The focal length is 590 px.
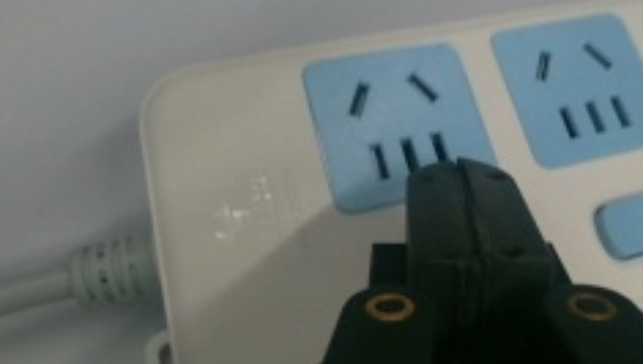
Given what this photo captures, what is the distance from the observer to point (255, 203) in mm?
114

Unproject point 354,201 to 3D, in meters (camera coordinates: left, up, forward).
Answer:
(-0.007, -0.004, 0.114)

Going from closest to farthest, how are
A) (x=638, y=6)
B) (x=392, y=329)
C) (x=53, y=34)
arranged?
1. (x=392, y=329)
2. (x=638, y=6)
3. (x=53, y=34)

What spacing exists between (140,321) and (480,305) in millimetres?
85

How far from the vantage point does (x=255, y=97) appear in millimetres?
122

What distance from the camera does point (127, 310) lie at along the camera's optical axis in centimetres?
13.6

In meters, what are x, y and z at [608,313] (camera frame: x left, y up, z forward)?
(-0.034, -0.016, 0.067)

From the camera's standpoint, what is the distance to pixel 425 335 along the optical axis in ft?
0.216

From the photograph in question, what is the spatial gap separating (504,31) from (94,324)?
0.110 m

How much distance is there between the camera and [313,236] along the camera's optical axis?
0.112 metres

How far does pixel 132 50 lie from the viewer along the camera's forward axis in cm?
15.9

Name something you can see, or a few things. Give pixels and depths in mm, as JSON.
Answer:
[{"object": "power strip", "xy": [586, 105], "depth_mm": 122}]

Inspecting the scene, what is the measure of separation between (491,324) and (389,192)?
1.69 inches

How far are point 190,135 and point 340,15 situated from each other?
66mm

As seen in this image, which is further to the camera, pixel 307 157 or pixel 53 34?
pixel 53 34

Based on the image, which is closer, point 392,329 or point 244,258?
point 392,329

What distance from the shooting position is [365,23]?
0.164m

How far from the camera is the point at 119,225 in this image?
0.468 ft
